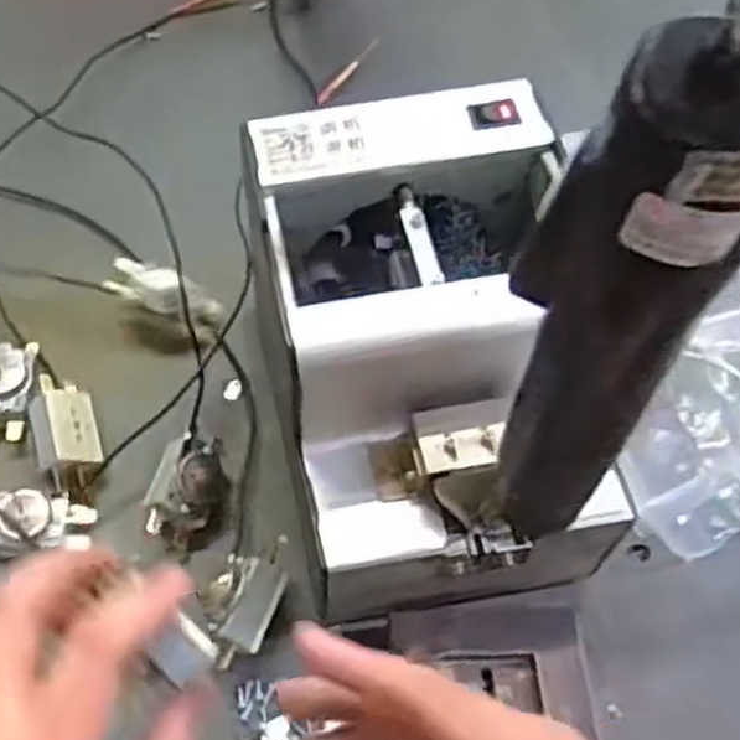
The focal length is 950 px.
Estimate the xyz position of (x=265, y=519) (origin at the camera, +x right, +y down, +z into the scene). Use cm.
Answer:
(-5.3, 7.3, 46.3)

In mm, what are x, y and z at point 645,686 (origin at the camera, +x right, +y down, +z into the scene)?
(116, 137, 438)

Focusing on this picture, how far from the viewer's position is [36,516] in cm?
42.9

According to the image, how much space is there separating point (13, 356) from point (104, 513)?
9.9 cm

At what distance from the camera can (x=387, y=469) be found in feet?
1.274

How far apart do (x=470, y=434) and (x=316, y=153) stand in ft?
0.424

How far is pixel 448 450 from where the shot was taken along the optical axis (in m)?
0.369

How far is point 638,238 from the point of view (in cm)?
20.5

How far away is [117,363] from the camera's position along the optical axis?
507 mm

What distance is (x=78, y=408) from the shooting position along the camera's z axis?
455 millimetres

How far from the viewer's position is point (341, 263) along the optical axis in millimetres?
445

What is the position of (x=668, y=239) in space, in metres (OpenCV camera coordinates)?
(0.059, -0.027, 0.201)

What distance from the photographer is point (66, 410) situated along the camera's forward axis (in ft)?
1.467

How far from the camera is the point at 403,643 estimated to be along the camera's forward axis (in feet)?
1.350
